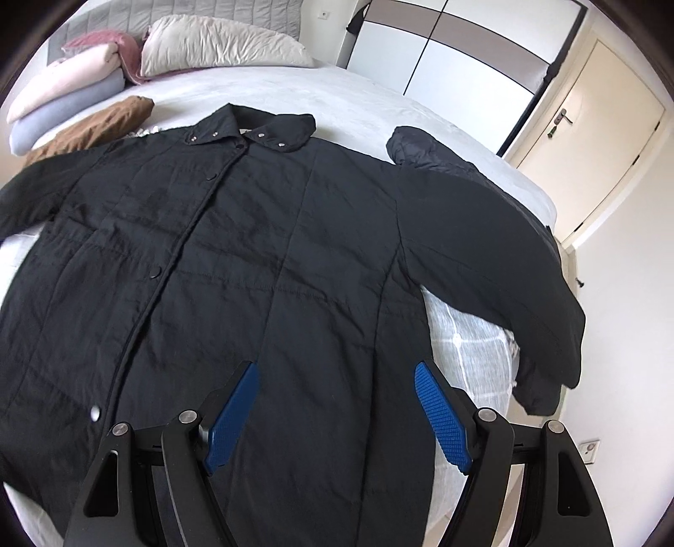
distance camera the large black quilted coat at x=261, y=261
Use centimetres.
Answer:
25.5 cm.
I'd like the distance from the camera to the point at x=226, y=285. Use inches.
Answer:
9.2 in.
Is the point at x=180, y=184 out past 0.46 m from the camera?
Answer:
No.
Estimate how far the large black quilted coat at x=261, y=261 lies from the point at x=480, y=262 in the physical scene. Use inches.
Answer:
10.5 in.
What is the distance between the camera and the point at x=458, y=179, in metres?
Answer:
0.349 m.
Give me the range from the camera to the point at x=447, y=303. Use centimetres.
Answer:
30.5 cm.
